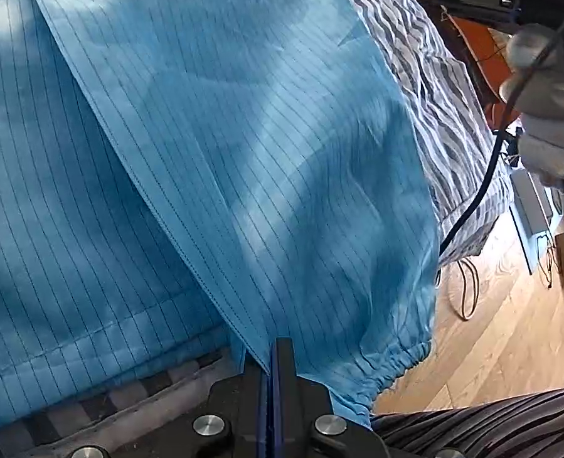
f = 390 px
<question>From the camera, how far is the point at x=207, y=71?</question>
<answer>14.1 centimetres.</answer>
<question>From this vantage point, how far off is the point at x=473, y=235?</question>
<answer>31.9 centimetres.</answer>
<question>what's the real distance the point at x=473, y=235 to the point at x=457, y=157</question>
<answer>7.4 centimetres.</answer>
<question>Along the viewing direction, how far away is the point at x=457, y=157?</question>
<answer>29.5 centimetres.</answer>
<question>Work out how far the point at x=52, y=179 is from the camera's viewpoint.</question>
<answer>10.4 centimetres.</answer>
